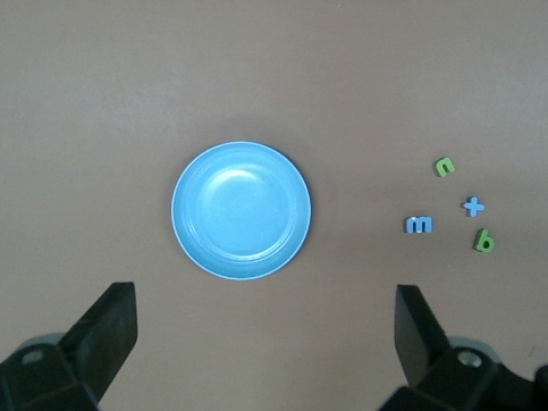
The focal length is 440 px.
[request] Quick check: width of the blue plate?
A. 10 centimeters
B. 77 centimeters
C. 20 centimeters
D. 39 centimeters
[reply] C
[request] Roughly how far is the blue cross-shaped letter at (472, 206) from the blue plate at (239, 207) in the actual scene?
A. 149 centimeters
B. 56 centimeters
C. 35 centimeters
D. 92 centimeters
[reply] C
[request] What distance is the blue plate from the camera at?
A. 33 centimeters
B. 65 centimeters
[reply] B
